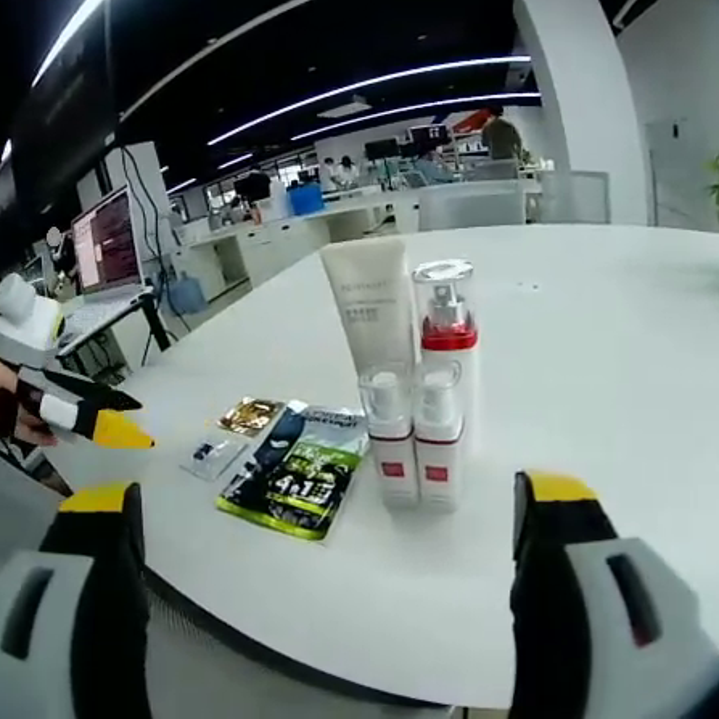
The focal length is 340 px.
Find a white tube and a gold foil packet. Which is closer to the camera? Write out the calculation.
White tube: pixel (367, 269), depth ≈ 21.2 cm
Gold foil packet: pixel (253, 414), depth ≈ 39.4 cm
Comparison: 21.2 < 39.4
Closer: white tube
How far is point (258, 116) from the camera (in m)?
4.298
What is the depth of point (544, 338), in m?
0.372
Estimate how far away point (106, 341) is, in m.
1.894
